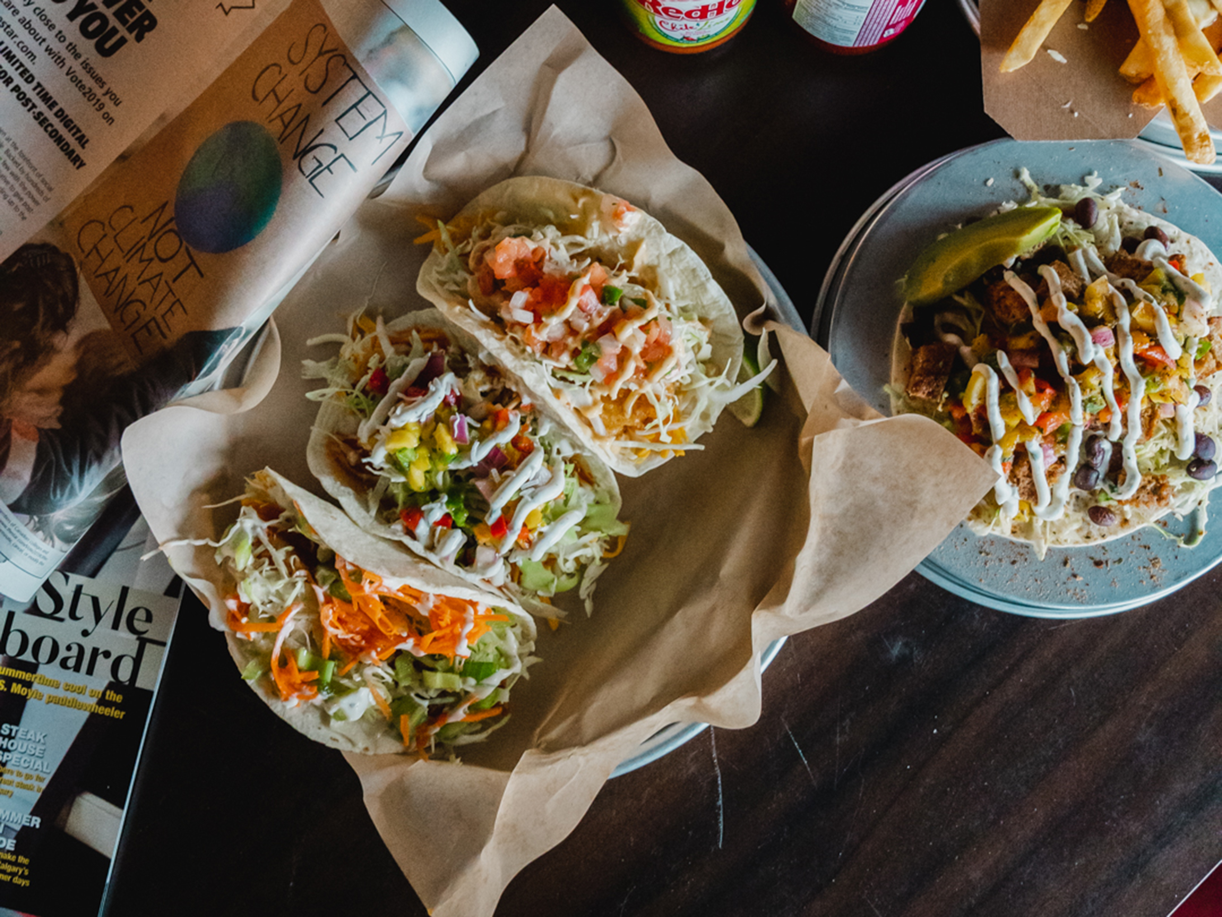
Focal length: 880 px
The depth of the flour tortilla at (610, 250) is 37.0 centimeters.
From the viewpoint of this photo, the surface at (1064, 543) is 38.5 centimeters away.
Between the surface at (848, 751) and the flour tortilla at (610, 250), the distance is 25.4 centimeters.
